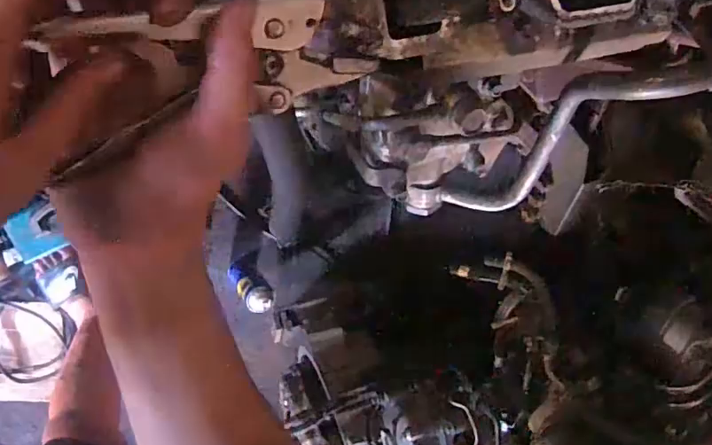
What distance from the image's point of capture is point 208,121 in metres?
0.21

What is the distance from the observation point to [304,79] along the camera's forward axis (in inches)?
9.59

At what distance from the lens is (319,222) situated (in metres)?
1.25

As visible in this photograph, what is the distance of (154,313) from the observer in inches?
9.60

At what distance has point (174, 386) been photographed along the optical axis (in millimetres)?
262

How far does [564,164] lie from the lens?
27.35 inches

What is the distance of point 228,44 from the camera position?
7.88 inches

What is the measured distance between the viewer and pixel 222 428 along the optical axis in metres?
0.27
